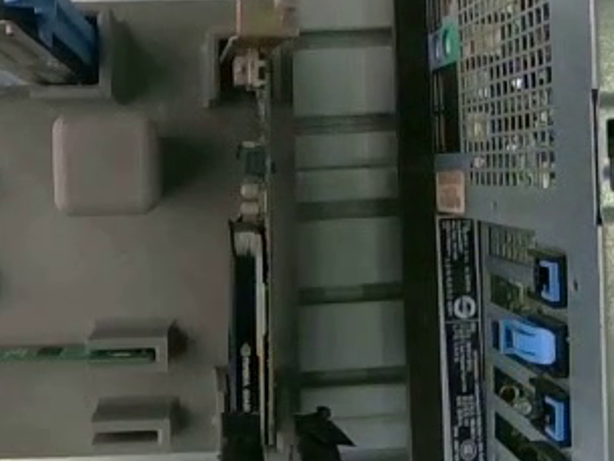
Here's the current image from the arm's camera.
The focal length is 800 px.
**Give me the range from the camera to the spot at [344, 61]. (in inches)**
14.7in

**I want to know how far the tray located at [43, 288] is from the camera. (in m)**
0.358m

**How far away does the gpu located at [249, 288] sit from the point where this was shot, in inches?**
11.5in

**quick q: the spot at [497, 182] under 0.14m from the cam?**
no

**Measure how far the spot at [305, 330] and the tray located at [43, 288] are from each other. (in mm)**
124mm

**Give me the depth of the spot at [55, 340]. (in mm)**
360mm

